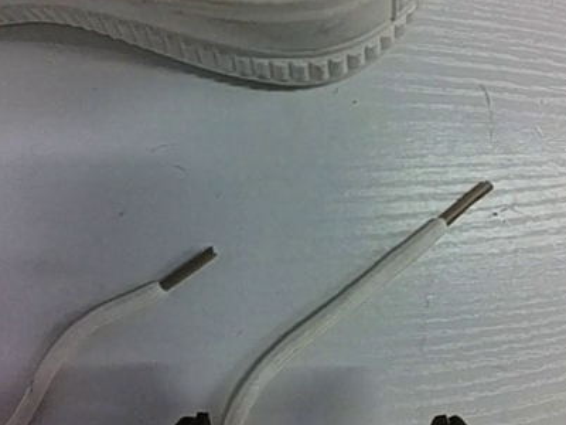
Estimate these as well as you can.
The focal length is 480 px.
Where along the depth axis is point x=402, y=44, counting from the camera? Use inches.
5.3 in.

What distance is there between point x=249, y=401 and point x=77, y=359? Use inches.
2.1 in.

Point x=19, y=318: more than 3 in from the lens or not? (yes/no)
Yes.

